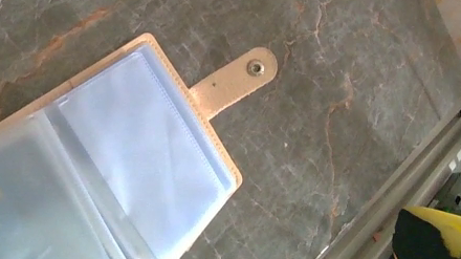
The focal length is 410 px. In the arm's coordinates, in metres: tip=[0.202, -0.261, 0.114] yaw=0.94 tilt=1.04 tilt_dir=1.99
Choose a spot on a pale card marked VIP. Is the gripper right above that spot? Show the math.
Pale card marked VIP: pixel (31, 244)
Spot straight below the gripper: (36, 238)
Offset right in the image ≈ -0.002 m
Offset up in the image ≈ -0.003 m
Image right, in the arm's axes = (cos(yaw), sin(yaw)) = (cos(0.94), sin(0.94)) = (0.590, 0.808)
Image up, in the arm's axes = (-sin(yaw), cos(yaw)) = (-0.808, 0.590)
Move = offset right × image right + offset up × image up = -0.002 × (0.590, 0.808) + (-0.003) × (-0.808, 0.590) = (0.001, -0.003) m
Target = tip + move = (0.202, -0.261) + (0.001, -0.003) = (0.203, -0.264) m
Distance to move = √(0.001² + (-0.003)²) = 0.003 m
Lined up (within 0.02 m)? 0.003 < 0.02, so yes
